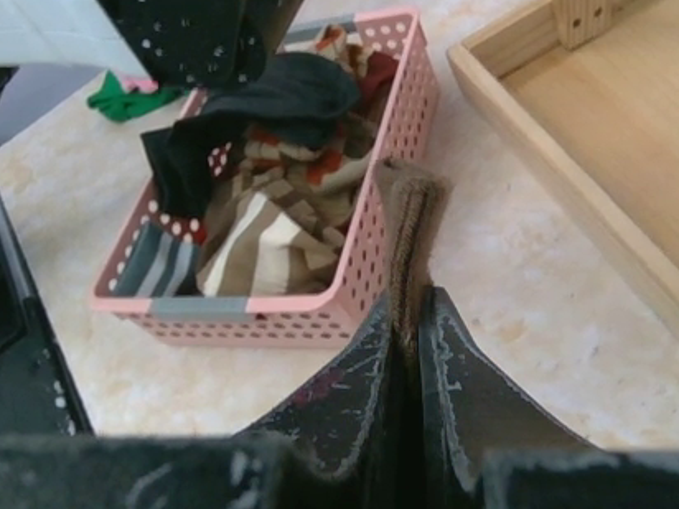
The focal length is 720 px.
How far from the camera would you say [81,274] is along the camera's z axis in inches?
28.00

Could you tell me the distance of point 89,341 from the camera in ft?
2.131

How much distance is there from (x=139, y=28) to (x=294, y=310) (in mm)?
218

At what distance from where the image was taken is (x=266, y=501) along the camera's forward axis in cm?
3.4

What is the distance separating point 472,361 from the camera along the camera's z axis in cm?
10.2

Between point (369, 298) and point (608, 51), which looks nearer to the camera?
point (369, 298)

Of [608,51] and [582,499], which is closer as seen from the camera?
[582,499]

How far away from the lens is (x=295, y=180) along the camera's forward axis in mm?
568

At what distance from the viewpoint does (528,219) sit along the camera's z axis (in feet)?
1.700

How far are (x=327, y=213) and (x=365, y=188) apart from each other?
7.3cm

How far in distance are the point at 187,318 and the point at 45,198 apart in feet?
1.279

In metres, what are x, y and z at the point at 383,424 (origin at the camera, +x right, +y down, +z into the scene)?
(0.005, 0.020, 0.086)

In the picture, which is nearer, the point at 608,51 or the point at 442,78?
the point at 608,51

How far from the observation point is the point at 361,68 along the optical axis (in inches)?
24.57

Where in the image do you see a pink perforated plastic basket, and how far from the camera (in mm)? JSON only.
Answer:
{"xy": [282, 307], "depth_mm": 462}

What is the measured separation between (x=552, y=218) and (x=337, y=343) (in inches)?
7.14

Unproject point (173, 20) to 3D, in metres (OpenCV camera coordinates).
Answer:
(-0.062, -0.089, 0.275)

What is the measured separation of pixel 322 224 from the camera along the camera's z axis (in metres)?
0.526
